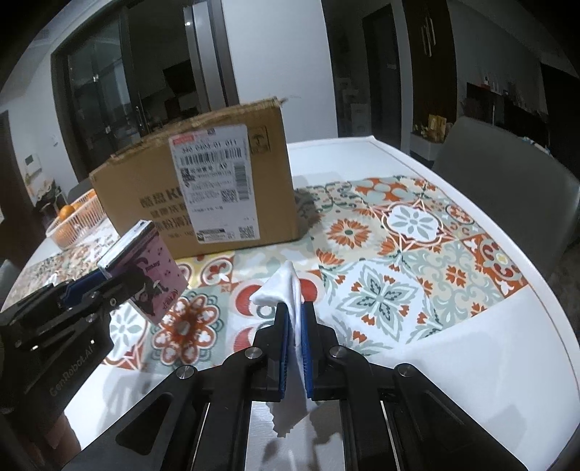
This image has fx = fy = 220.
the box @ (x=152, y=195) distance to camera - 19.6 cm
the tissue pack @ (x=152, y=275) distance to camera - 14.4 cm
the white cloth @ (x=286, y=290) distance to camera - 12.4 cm
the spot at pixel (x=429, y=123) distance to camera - 174.1 cm
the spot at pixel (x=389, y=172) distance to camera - 37.7 cm
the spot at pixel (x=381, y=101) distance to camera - 245.4 cm
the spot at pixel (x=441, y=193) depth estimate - 30.4 cm
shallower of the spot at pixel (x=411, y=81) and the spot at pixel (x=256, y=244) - the spot at pixel (x=256, y=244)
